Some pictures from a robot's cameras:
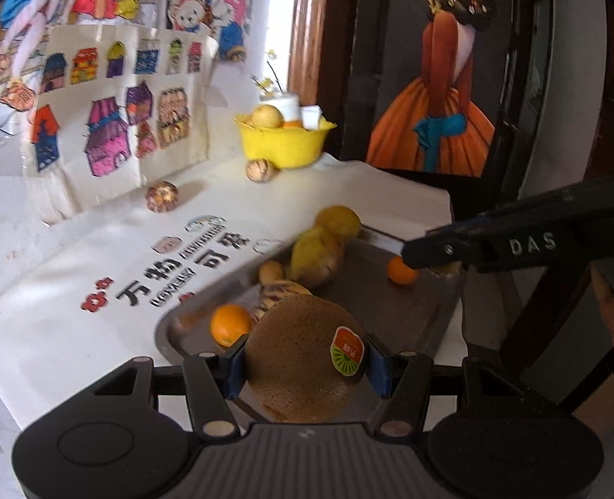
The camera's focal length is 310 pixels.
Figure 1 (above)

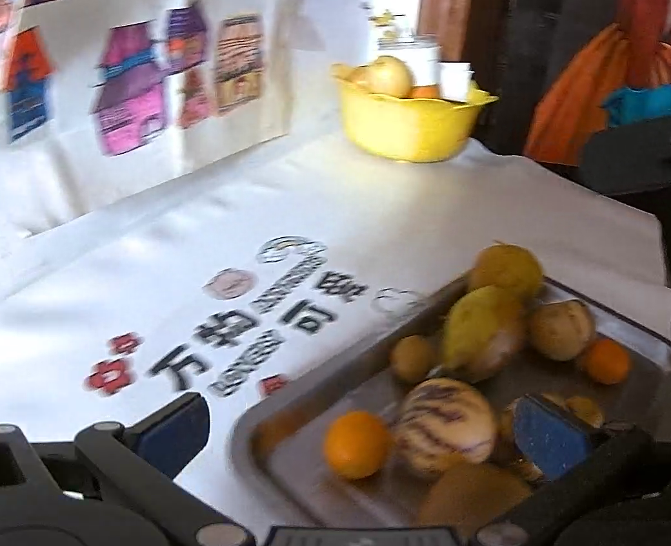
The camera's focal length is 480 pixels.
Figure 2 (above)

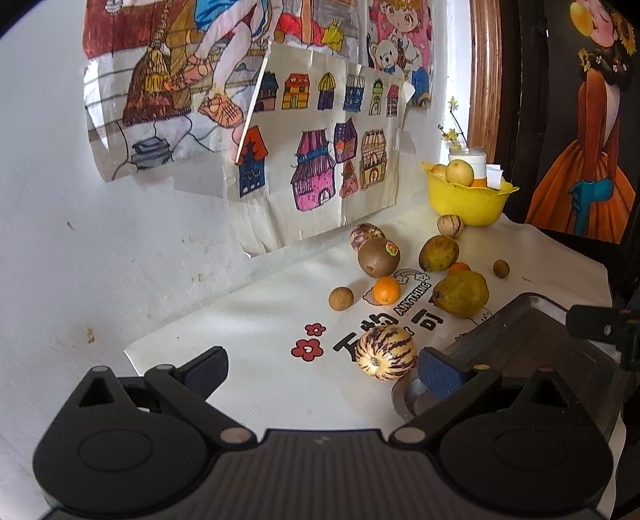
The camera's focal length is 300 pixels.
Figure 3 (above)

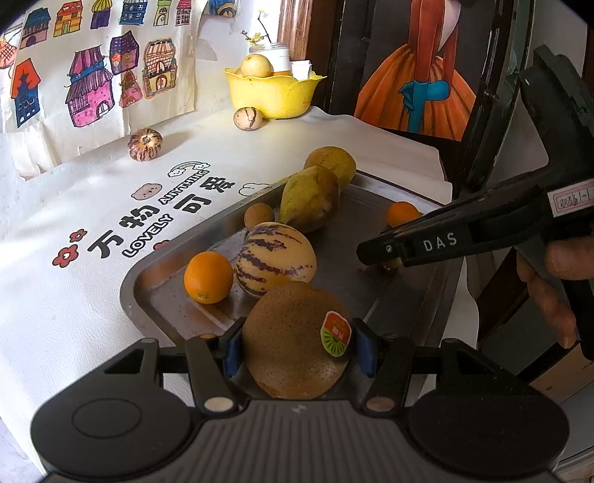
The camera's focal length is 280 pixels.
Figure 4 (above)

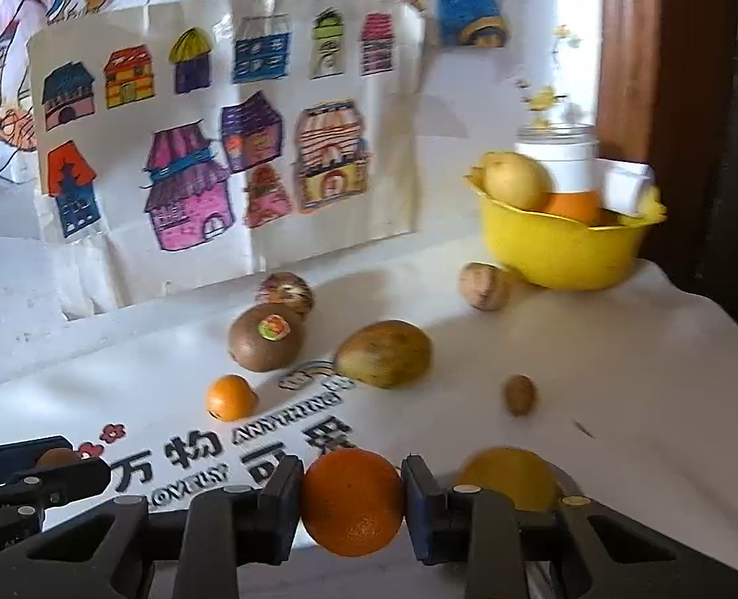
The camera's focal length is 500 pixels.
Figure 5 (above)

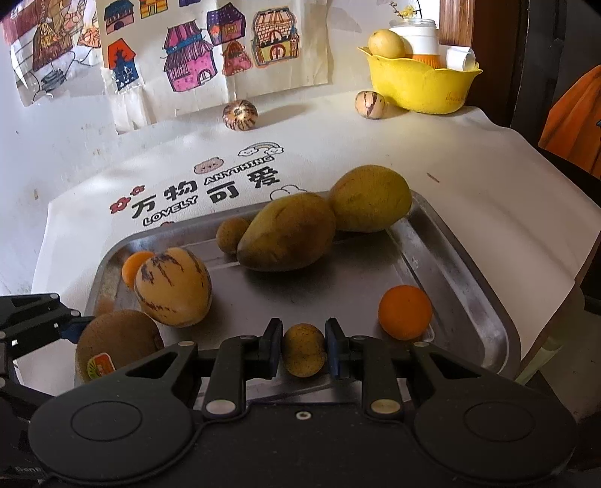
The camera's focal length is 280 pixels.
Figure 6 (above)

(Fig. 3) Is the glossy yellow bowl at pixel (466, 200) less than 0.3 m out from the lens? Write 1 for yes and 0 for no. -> 0
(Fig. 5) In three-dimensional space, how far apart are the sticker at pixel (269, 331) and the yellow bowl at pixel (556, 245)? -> Straight-line distance, the sticker at pixel (269, 331) to the yellow bowl at pixel (556, 245): 0.269 m.
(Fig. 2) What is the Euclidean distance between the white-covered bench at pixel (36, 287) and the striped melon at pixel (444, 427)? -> The 3D distance between the white-covered bench at pixel (36, 287) and the striped melon at pixel (444, 427) comes to 0.325 m.
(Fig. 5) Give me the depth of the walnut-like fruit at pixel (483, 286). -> The walnut-like fruit at pixel (483, 286) is at a depth of 0.455 m.
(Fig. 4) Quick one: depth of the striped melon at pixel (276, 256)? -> Seen from the camera, the striped melon at pixel (276, 256) lies at a depth of 0.161 m.
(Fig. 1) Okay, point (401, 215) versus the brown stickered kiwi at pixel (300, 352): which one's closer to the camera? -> Out of point (401, 215) and the brown stickered kiwi at pixel (300, 352), closest to the camera is the brown stickered kiwi at pixel (300, 352).
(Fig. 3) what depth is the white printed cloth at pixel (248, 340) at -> The camera is separated from the white printed cloth at pixel (248, 340) by 0.301 m.
